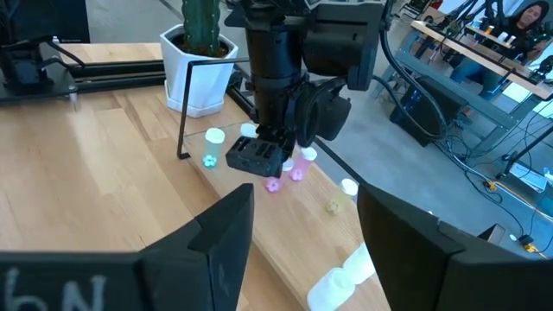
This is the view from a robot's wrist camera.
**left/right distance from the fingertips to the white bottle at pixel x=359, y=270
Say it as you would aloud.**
right ninety-five millimetres

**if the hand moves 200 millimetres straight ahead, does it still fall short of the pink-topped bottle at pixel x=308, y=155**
yes

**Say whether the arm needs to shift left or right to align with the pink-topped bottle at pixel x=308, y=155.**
right

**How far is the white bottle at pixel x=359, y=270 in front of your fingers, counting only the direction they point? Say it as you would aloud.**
one hundred eighty-one millimetres

